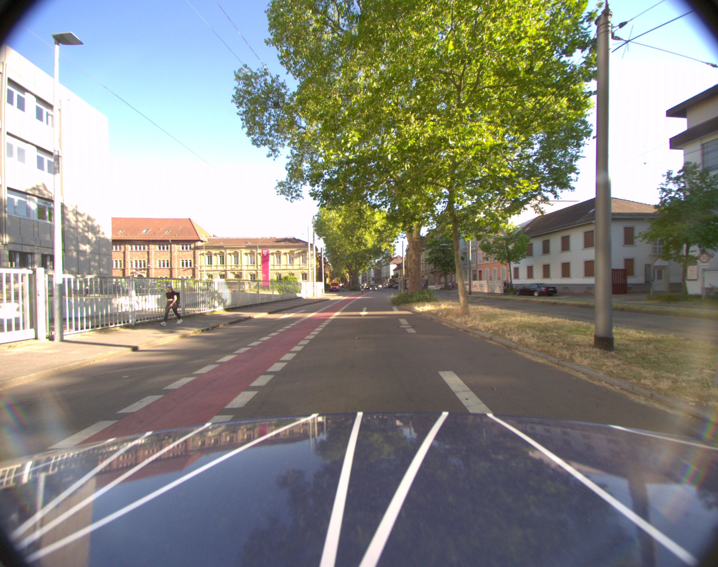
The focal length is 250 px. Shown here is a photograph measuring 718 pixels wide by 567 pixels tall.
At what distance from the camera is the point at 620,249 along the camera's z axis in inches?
1024

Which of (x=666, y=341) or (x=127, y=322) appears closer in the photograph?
(x=666, y=341)

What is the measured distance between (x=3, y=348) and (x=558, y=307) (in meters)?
23.7

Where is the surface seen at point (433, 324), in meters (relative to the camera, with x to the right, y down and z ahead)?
(2.88, 1.49, 9.96)

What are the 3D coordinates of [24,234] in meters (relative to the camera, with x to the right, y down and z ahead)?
(-29.43, -4.57, 22.11)

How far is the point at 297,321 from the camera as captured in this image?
12181 millimetres

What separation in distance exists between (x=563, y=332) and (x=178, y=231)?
66514mm

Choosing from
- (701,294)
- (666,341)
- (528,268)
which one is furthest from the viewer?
(528,268)

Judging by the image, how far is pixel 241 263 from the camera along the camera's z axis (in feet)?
177

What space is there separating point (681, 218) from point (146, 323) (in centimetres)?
3064

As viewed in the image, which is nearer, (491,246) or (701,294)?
(701,294)

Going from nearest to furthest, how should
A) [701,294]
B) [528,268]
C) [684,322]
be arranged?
[684,322] → [701,294] → [528,268]

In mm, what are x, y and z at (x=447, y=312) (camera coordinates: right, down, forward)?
(3585, 1078, 10366)

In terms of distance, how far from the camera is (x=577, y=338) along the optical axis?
6.34m

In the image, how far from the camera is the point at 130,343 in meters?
7.69

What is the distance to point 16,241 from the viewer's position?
2137 cm

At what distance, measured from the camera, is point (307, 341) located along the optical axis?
7.63m

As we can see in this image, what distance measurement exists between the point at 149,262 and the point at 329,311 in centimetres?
5602

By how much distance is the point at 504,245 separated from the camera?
33463 millimetres

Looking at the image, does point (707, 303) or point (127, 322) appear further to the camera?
point (707, 303)

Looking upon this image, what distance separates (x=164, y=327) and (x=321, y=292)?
25.4m

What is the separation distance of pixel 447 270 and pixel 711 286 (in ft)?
117

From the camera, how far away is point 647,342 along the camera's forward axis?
598 centimetres
